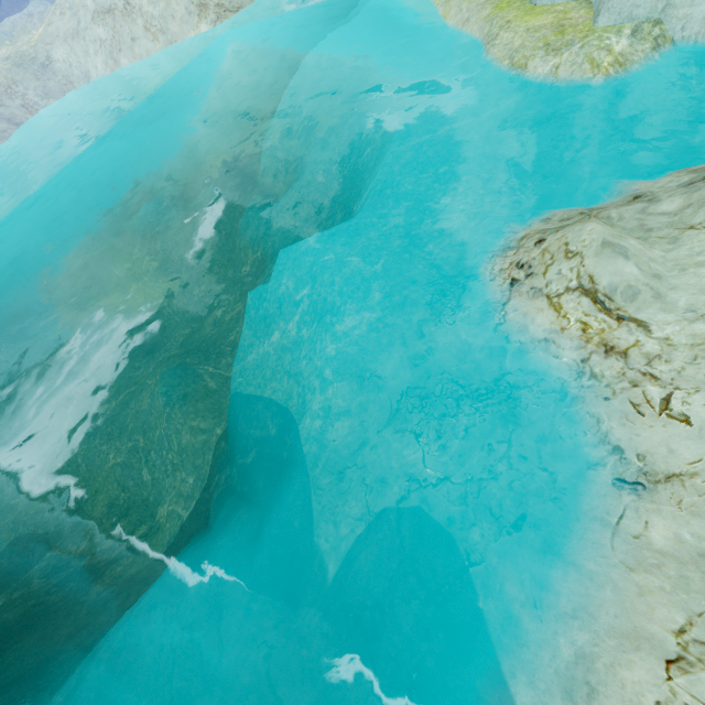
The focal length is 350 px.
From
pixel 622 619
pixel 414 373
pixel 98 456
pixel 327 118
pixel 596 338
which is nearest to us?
pixel 622 619

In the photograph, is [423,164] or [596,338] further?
[423,164]

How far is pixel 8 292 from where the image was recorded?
20.3m

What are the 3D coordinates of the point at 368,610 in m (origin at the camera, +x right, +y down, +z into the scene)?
(0.22, 3.50, 4.77)

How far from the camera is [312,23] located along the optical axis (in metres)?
26.7

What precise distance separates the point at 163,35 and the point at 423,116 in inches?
1079

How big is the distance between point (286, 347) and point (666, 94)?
10.7m

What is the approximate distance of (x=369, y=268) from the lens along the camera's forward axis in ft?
25.1

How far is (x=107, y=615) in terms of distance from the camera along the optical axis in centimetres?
954

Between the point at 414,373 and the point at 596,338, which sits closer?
the point at 596,338

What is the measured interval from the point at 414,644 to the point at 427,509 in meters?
1.52

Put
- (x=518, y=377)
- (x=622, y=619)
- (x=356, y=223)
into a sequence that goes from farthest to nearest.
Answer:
1. (x=356, y=223)
2. (x=518, y=377)
3. (x=622, y=619)

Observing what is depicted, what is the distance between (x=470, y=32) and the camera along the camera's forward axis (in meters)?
12.0

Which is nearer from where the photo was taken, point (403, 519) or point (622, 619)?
point (622, 619)

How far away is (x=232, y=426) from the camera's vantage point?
9922 mm

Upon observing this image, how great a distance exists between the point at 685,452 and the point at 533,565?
2074mm

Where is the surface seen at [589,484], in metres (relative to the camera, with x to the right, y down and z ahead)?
(2.88, 1.60, 4.27)

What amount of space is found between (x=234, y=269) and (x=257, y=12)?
21294 millimetres

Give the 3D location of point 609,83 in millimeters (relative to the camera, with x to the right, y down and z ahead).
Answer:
(6134, -6423, 8406)

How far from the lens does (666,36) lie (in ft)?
27.5

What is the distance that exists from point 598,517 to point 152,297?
2277 centimetres

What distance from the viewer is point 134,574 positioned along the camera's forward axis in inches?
430

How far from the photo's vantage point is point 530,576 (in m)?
4.04
